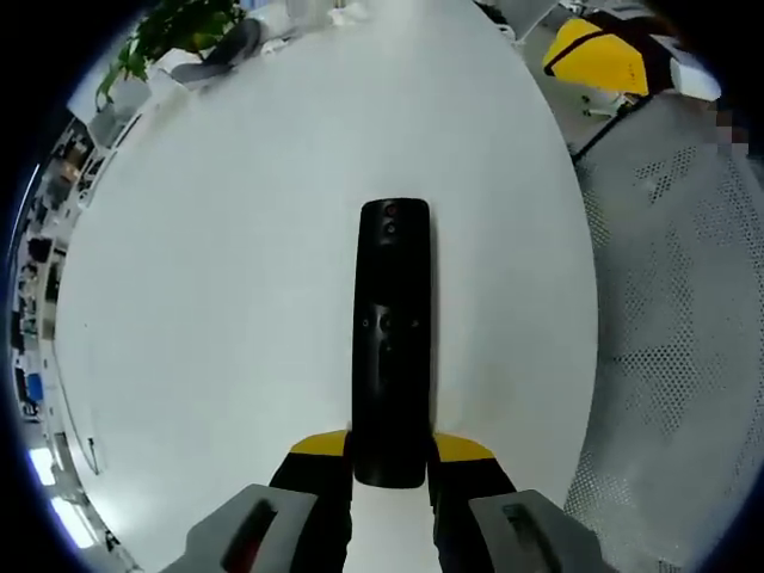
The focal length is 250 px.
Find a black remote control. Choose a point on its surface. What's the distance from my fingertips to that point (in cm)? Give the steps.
Where the fingertips would meet: pixel (390, 405), depth ≈ 12.4 cm
Black remote control: pixel (390, 441), depth ≈ 10.1 cm
Forward = object depth - fingertip depth = 10.1 - 12.4 = -2.3 cm
Right of the fingertips ≈ 0.1 cm
Down from the fingertips ≈ 0.8 cm
Straight-line distance = √(forward² + right² + down²) = √((-2.3)² + 0.1² + 0.8²) = 2.4 cm
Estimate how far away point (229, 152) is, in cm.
15.8
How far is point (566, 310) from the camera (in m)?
0.126
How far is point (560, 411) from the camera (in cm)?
11.8
